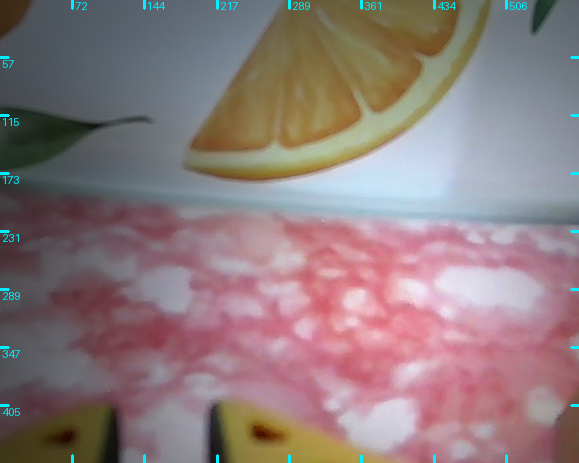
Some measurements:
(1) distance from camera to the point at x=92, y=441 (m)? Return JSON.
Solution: {"value_m": 0.082}
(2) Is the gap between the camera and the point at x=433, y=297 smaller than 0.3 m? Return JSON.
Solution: {"value": false}
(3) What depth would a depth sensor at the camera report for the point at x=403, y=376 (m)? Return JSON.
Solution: {"value_m": 0.412}
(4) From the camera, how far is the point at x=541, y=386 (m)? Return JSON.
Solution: {"value_m": 0.396}
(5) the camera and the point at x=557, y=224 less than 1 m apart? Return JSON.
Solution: {"value": true}
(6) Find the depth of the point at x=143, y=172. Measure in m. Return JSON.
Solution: {"value_m": 0.534}
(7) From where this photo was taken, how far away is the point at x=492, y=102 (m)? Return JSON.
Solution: {"value_m": 0.429}
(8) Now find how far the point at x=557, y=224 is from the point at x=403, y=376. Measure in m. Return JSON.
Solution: {"value_m": 0.186}
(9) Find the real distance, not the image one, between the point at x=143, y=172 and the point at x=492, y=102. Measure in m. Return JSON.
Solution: {"value_m": 0.295}
